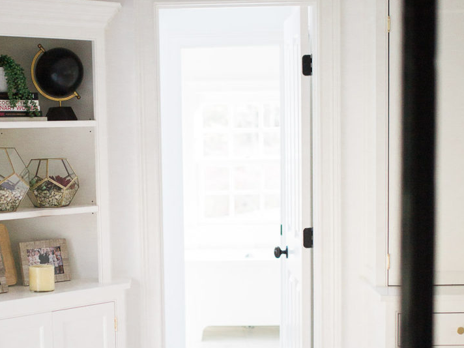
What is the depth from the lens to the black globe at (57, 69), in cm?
356.4
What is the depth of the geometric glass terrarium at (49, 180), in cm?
362.3
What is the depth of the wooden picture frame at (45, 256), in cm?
372.1
